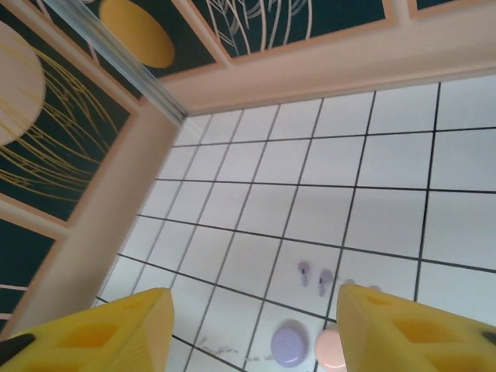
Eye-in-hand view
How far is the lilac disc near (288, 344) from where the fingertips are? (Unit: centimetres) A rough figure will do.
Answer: It measures 35 cm.
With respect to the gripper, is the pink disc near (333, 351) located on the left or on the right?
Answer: From what I can see, right.
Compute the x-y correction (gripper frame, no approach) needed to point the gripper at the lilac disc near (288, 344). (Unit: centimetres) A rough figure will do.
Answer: It's 5 cm right and 28 cm down.
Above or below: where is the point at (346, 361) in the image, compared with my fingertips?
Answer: The point at (346, 361) appears below the fingertips in the image.
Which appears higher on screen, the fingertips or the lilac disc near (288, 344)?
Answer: In the image, the fingertips appear higher than the lilac disc near (288, 344).
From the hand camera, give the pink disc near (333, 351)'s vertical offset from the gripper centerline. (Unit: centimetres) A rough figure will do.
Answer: Just 27 cm down.
